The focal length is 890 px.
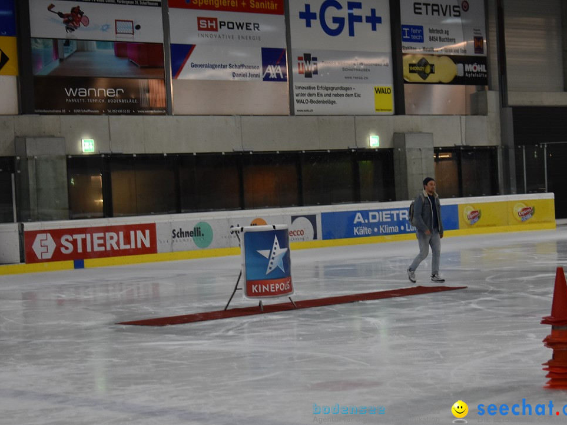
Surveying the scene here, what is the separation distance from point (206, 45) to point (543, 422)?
23.1 metres

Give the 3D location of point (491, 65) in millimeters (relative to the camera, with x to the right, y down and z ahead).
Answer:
(7805, -5540, 33433)

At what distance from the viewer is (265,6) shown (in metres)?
28.7

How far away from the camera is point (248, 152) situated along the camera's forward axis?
86.7 feet

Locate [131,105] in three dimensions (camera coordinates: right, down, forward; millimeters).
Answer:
(-4474, -3165, 26061)

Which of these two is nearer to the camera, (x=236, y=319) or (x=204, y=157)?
(x=236, y=319)

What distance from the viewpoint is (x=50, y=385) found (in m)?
7.51

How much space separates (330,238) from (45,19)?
10356mm

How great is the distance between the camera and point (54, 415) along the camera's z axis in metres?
6.32

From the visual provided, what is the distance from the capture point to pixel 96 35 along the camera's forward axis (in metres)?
25.4

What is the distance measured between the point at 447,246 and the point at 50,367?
689 inches

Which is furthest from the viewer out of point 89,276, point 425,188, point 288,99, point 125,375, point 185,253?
point 288,99

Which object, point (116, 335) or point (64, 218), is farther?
point (64, 218)

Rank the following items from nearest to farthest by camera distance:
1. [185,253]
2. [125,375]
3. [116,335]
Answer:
[125,375]
[116,335]
[185,253]

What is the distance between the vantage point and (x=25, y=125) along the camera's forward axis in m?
24.3

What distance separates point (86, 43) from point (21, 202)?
19.0ft

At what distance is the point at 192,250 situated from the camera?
24.2 metres

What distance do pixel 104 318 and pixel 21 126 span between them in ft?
43.7

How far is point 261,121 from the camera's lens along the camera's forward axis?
1103 inches

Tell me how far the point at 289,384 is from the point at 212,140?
66.8ft

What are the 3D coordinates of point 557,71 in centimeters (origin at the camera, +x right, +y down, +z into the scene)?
(1086, -559, 3535)

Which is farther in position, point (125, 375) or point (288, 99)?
point (288, 99)

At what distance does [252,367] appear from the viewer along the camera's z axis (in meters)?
8.03
